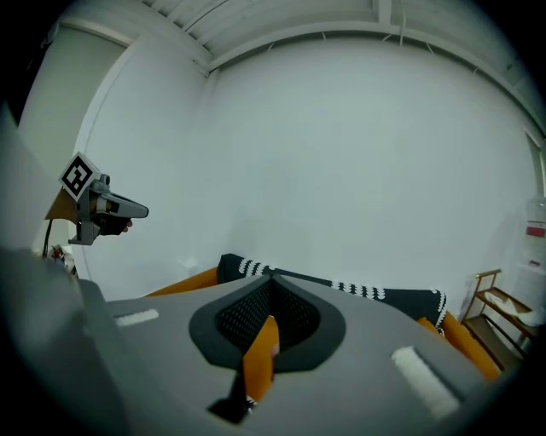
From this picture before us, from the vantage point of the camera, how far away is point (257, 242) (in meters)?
0.856

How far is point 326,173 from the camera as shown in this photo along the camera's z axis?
67.5 cm

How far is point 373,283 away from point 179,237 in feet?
5.448

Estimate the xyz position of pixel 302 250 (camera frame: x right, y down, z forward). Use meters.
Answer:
(0.170, 0.214, 0.732)

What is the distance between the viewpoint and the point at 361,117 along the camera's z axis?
1.853ft

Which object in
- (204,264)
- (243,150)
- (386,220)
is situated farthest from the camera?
(204,264)

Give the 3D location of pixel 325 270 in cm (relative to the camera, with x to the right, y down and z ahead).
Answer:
(29.7, 32.1, 67.4)

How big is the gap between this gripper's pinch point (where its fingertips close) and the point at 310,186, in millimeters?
680

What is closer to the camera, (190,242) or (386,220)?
(386,220)

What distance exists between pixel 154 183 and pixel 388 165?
170.8 centimetres

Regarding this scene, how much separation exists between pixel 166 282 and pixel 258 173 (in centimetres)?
141.4

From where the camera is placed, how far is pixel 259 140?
844mm

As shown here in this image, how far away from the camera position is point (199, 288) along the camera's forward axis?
68.2 cm

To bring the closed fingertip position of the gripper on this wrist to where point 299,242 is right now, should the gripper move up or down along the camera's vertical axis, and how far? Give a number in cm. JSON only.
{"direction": "down", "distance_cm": 11.1}

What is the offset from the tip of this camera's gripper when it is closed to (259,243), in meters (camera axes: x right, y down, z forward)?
(-0.085, 0.140, 0.741)

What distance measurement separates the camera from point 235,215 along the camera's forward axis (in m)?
0.929

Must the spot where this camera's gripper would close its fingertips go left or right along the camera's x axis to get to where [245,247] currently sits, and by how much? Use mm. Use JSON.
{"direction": "left", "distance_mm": 195}

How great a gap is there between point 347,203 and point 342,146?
0.321m

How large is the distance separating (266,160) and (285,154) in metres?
0.134

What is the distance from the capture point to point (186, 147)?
3.582 ft

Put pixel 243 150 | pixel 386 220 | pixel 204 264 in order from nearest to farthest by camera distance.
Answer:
pixel 386 220 → pixel 243 150 → pixel 204 264

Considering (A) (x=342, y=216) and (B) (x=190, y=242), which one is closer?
(A) (x=342, y=216)

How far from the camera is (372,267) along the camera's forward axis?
57.0cm

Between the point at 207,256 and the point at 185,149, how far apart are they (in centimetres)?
109.3

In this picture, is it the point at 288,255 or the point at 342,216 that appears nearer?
the point at 342,216

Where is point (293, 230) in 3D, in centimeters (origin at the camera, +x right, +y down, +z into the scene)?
(12.1, 9.5, 75.5)

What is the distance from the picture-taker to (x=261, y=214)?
0.844 m
